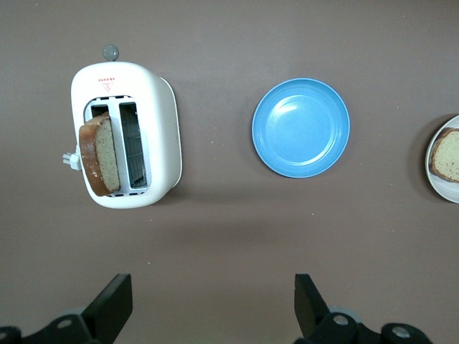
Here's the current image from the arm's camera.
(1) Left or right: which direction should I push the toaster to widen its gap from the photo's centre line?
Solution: Left
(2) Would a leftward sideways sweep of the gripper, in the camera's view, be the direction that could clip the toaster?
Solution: Yes
